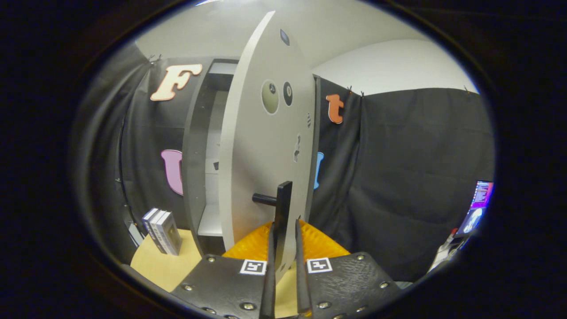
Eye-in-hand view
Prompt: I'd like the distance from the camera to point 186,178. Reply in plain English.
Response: It's about 29.4cm away.

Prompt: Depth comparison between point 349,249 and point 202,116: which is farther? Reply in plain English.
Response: Probably point 349,249.

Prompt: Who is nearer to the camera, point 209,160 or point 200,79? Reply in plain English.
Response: Point 200,79 is closer to the camera.

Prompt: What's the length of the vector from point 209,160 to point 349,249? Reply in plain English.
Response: Somewhere around 136.2cm.

